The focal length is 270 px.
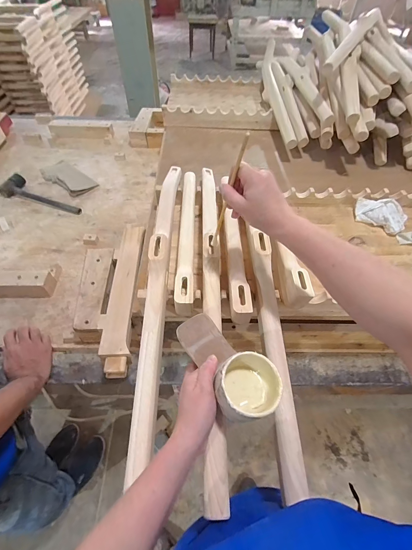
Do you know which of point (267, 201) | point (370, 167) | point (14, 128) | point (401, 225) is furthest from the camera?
point (14, 128)

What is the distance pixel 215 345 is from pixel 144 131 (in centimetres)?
111.0

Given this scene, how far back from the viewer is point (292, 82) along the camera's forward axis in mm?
1049

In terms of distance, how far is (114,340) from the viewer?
54.3 cm

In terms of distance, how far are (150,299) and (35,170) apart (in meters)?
1.01

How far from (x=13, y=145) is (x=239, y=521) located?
154.3cm

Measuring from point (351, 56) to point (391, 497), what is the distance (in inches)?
64.72

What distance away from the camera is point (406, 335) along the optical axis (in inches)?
11.07

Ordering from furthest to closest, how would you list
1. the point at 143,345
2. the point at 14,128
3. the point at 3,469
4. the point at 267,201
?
the point at 14,128 > the point at 3,469 > the point at 143,345 > the point at 267,201

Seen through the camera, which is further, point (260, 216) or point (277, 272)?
point (277, 272)

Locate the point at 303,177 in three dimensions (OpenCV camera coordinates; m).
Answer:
(0.317, -0.317, 0.881)

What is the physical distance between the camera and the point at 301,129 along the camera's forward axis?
2.961ft

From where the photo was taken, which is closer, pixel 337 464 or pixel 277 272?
pixel 277 272

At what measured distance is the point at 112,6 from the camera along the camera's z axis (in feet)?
4.89

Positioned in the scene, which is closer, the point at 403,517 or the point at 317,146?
the point at 317,146

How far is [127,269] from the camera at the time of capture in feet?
2.11

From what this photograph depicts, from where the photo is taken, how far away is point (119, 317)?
0.57 metres

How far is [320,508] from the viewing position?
0.26m

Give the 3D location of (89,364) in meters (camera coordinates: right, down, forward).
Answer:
(-0.287, 0.220, 0.665)

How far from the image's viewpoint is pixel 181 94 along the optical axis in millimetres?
1180

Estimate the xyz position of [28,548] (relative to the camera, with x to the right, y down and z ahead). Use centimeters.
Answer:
(-63.0, 97.3, 96.2)

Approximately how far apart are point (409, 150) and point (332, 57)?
0.38 m

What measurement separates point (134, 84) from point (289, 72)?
110.8cm
